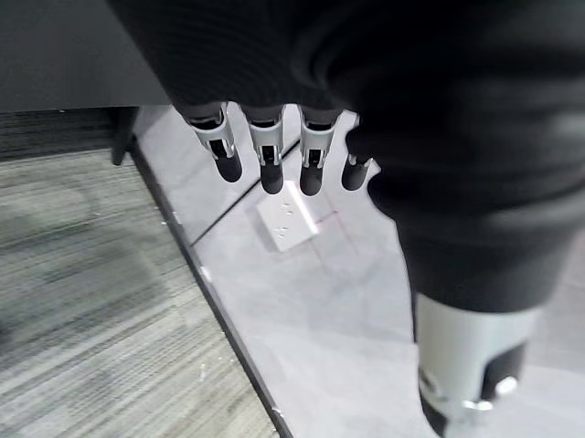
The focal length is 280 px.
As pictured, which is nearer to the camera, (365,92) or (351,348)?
(365,92)

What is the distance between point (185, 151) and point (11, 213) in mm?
305

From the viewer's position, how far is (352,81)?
0.198ft

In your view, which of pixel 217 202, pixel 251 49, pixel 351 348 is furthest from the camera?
pixel 217 202

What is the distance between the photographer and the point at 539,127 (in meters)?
0.05

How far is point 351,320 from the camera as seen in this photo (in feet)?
1.37

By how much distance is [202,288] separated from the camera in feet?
2.06

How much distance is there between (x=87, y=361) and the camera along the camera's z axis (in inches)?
19.09

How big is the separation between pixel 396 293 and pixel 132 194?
21.92 inches

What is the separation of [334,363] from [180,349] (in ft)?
1.01

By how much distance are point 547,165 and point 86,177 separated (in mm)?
703

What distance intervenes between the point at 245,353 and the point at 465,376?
2.046 feet

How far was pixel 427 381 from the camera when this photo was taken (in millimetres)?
92

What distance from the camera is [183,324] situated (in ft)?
1.92

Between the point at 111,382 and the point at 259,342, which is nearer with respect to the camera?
the point at 111,382

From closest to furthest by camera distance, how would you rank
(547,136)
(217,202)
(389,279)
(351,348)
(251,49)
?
(547,136), (251,49), (389,279), (351,348), (217,202)

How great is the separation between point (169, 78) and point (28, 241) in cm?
58.8

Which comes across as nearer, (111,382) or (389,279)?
(389,279)

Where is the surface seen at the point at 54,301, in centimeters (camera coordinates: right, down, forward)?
(-41.3, 11.2, 48.3)

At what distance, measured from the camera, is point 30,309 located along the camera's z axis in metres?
0.46

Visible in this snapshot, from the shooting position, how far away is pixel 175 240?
0.63 metres

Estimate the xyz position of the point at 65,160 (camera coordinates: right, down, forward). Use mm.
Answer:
(-454, -147, 557)

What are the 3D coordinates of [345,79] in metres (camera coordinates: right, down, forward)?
(0.010, -0.033, 0.061)
